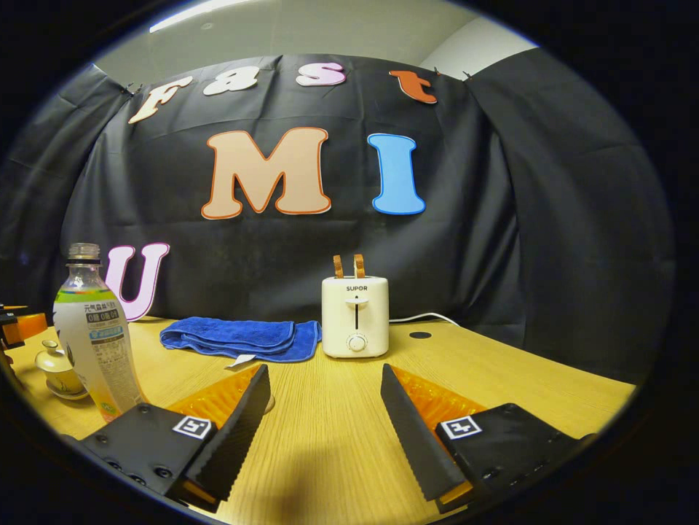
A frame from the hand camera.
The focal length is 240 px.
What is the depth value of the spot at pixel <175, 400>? 19.0cm
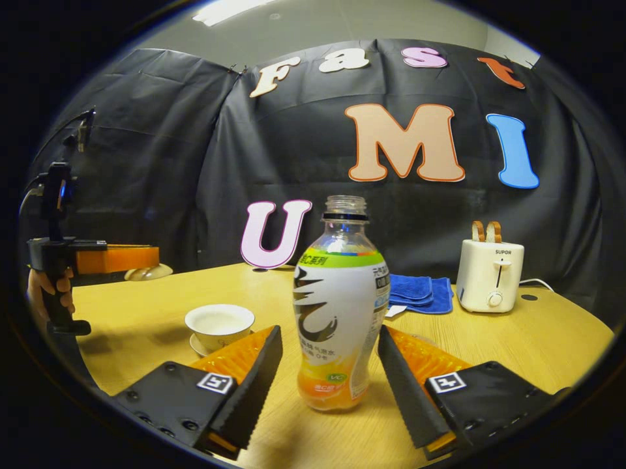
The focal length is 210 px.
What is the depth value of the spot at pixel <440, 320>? 32.3cm
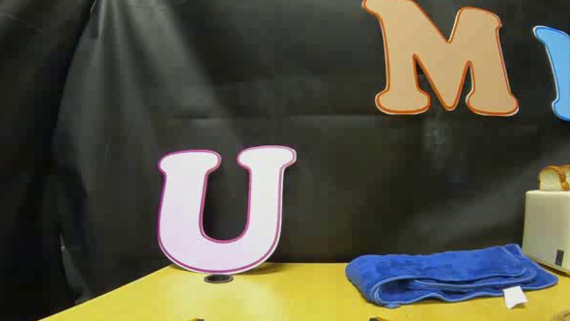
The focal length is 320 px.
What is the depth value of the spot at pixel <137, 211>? 66.1cm
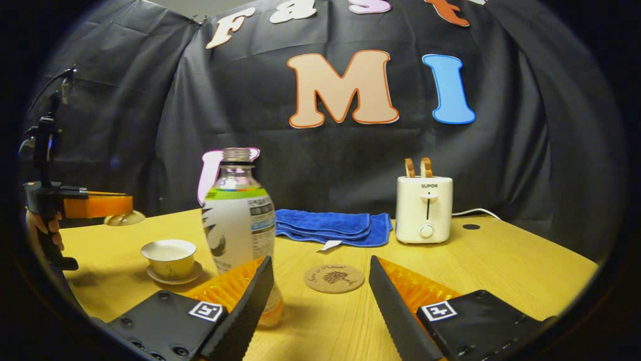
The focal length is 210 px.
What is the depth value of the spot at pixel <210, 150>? 84.8cm
